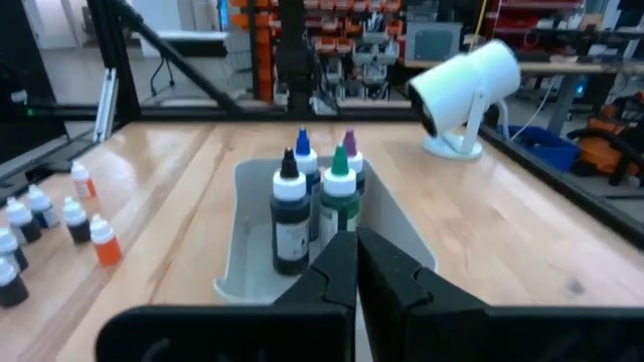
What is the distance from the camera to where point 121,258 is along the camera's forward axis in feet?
1.047

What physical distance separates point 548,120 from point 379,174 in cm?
329.5

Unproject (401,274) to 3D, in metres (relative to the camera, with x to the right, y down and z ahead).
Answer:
(0.017, 0.020, 0.072)

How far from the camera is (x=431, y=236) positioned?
0.363 metres

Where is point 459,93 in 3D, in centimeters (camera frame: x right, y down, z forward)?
(20.9, -13.9, 50.3)

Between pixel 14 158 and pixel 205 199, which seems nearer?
pixel 205 199

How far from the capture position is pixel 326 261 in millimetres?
78

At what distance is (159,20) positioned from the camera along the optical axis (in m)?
3.824

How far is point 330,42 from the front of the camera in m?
2.105

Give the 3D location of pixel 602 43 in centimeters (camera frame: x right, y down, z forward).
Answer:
(258.5, -129.4, 302.2)

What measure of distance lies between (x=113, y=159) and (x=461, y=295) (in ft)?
1.937

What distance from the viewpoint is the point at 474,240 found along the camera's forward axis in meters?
0.360

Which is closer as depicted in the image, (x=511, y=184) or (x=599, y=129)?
(x=511, y=184)

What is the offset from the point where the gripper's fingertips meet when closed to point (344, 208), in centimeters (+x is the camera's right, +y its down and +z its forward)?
(0.7, 0.3, 16.6)

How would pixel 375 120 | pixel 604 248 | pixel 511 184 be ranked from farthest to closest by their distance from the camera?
pixel 375 120 > pixel 511 184 > pixel 604 248

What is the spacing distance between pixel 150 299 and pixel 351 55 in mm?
2068

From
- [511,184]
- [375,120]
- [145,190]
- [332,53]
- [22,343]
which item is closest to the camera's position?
[22,343]

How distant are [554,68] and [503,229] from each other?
2496mm

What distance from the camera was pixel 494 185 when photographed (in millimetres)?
474

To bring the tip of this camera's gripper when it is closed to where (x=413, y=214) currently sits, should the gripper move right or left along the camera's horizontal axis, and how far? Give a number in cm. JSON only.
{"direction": "right", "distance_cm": 9.9}

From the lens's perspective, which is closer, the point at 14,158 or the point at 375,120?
the point at 375,120

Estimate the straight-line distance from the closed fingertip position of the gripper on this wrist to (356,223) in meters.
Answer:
0.191

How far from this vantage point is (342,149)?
0.268m

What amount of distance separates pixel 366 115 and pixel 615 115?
2.522m

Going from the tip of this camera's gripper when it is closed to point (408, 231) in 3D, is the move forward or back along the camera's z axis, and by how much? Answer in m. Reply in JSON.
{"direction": "forward", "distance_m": 0.134}

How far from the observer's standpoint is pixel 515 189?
466 mm

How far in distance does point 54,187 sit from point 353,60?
1.945 metres
